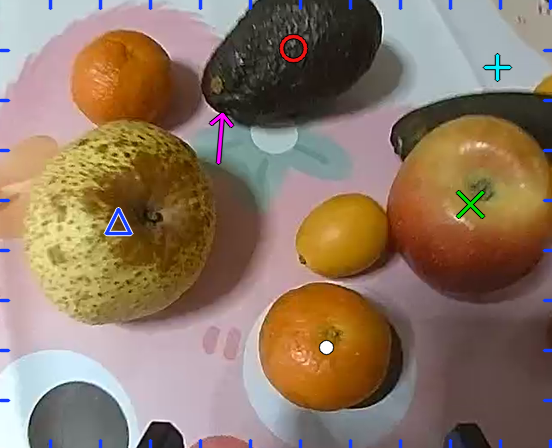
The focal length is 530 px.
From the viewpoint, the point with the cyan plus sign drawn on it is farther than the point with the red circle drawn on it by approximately 7 cm.
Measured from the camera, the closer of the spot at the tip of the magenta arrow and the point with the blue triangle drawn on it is the point with the blue triangle drawn on it.
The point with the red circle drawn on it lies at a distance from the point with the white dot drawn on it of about 12 cm.
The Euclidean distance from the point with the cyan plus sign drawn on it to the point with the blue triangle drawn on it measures 22 cm.
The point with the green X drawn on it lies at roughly 17 cm from the camera.
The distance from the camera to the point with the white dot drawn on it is 17 cm.
